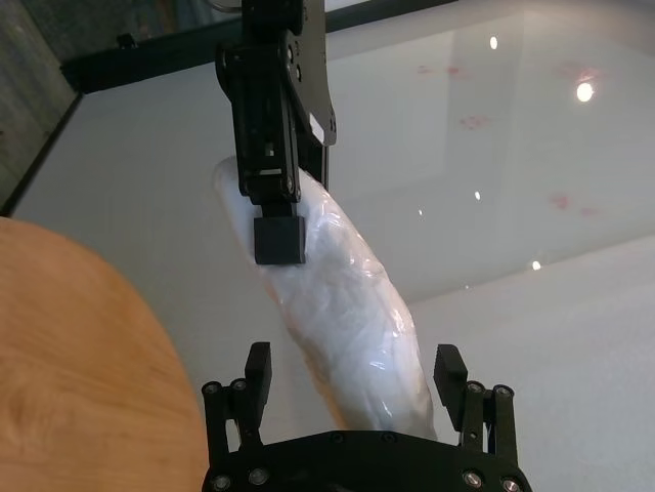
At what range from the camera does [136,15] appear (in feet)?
9.27

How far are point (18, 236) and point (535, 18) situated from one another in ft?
6.82

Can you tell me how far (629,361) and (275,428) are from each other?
57.5 cm

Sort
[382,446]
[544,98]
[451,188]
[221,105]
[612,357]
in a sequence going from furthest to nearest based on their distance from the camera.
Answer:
[221,105]
[544,98]
[451,188]
[612,357]
[382,446]

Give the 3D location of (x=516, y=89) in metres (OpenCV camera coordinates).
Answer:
(0.624, -0.524, 1.325)

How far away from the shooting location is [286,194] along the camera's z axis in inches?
5.77

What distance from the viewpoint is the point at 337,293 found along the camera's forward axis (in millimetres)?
151

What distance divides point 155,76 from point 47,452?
2146 mm

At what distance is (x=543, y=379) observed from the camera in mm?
629

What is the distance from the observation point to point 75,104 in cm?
196.6

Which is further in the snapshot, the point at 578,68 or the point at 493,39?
the point at 493,39

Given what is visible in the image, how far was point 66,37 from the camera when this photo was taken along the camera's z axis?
2046 mm

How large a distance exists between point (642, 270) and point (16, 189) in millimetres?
1864

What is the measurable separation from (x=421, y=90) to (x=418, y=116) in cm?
18.9

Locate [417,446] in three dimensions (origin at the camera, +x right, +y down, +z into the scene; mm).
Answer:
(23, 52, 105)

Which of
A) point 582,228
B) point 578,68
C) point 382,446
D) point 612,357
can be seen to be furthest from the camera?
point 578,68

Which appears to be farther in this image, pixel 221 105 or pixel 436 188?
pixel 221 105

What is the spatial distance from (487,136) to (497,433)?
118.0 centimetres

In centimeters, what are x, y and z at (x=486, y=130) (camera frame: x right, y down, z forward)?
(46.8, -34.6, 118.3)

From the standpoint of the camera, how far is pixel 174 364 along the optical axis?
21.90 inches

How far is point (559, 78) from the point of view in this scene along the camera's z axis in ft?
4.36

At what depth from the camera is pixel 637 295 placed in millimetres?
705

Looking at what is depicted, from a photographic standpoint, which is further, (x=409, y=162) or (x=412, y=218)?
(x=409, y=162)
